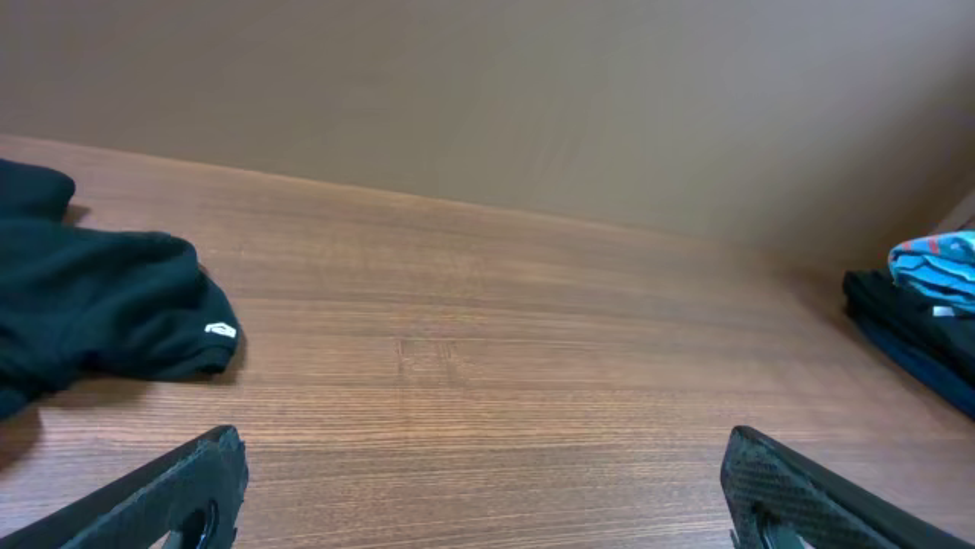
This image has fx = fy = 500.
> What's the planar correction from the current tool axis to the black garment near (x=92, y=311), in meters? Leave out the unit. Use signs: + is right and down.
-0.22, 0.07
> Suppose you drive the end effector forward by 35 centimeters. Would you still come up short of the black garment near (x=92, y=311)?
No
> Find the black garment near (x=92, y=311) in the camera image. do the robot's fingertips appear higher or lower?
Lower
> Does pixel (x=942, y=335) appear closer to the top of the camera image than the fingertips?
Yes
